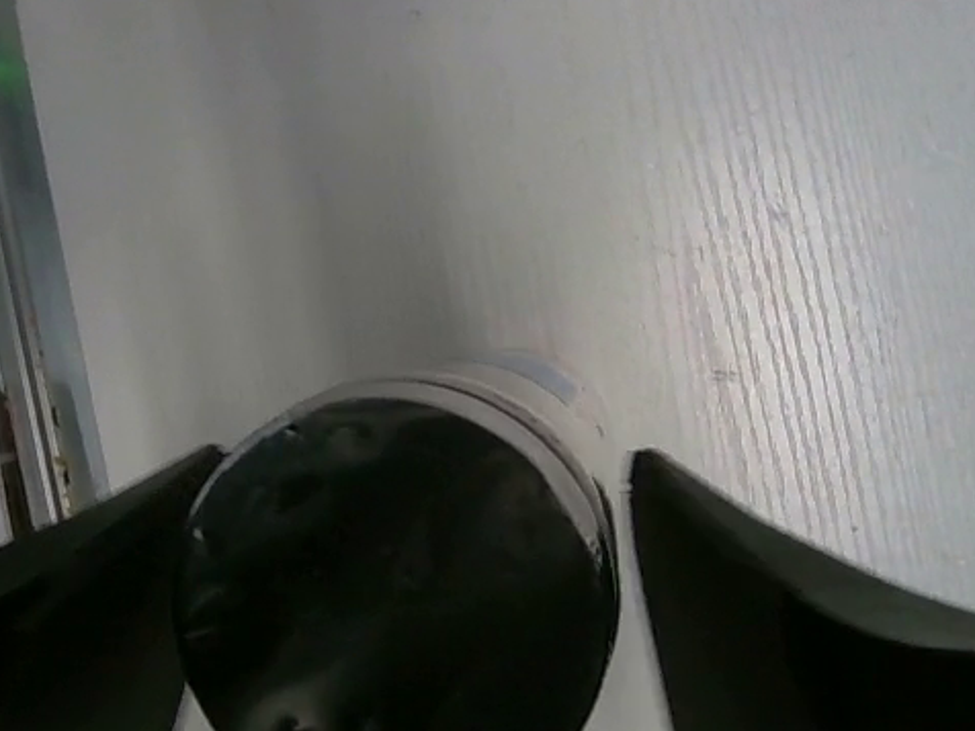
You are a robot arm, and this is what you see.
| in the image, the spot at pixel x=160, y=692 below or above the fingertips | below |
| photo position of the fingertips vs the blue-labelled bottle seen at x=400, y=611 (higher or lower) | higher |
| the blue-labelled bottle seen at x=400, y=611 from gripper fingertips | 0.05 metres |
